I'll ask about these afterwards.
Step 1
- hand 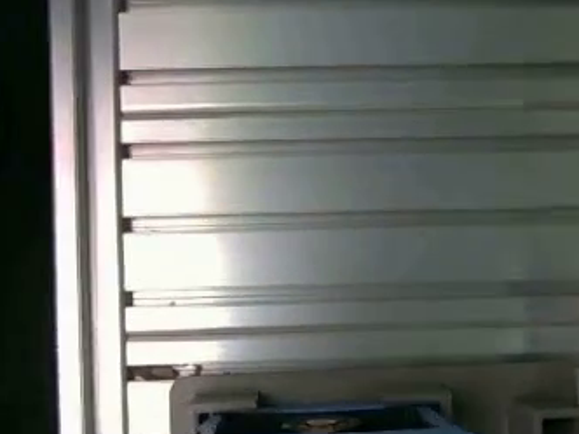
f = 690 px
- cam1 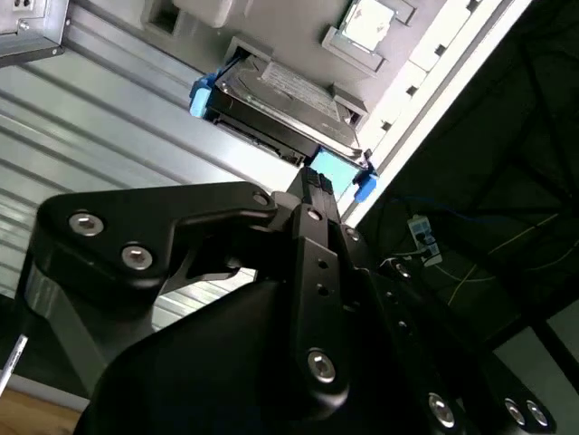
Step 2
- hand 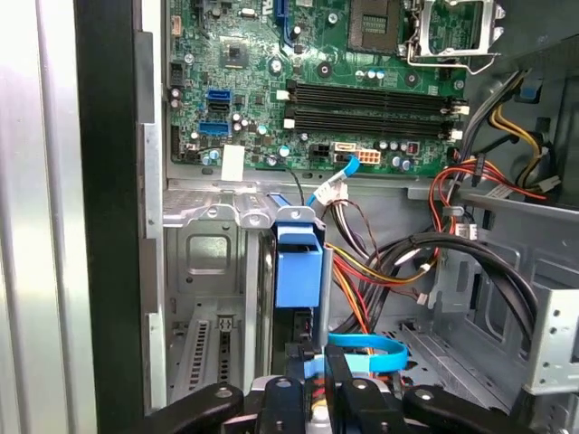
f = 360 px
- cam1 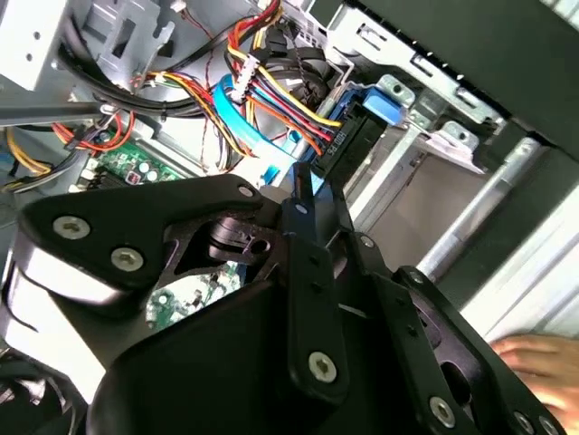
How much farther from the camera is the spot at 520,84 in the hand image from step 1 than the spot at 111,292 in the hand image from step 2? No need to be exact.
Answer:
10in
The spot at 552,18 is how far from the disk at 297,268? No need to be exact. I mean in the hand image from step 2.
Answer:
about 10in
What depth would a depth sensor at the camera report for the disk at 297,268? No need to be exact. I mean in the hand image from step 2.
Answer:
about 7in
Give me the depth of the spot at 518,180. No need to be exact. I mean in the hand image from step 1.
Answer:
about 15in
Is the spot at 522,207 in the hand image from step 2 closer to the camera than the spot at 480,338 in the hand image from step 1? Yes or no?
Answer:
yes
